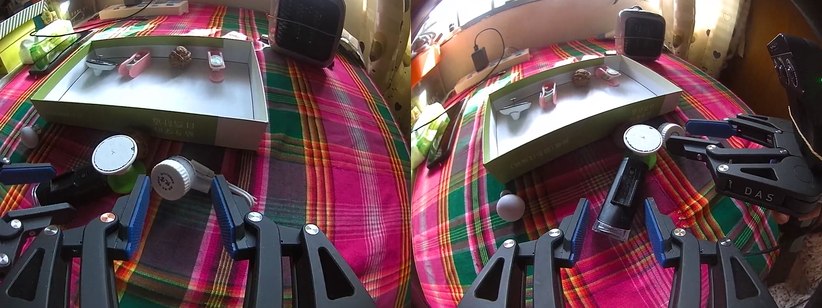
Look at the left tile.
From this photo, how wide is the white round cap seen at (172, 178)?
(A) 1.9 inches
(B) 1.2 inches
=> (B) 1.2 inches
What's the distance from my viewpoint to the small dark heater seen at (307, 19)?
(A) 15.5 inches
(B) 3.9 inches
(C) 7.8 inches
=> (C) 7.8 inches
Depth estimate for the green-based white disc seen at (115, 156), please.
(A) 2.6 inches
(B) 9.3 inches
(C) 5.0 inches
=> (C) 5.0 inches
